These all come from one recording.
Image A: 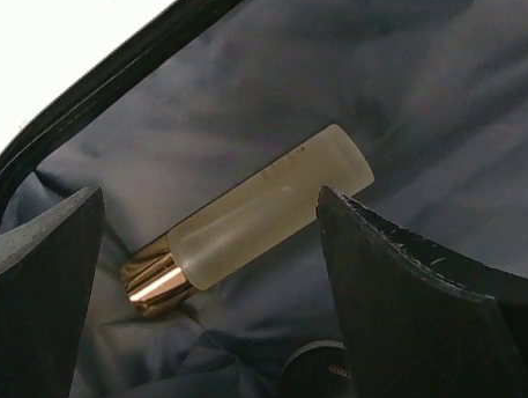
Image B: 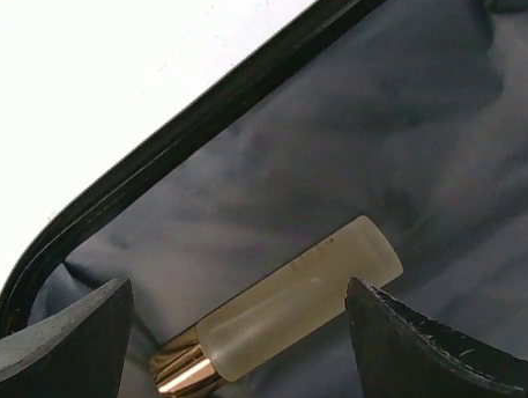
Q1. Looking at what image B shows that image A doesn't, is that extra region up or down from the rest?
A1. up

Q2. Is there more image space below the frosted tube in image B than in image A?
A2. no

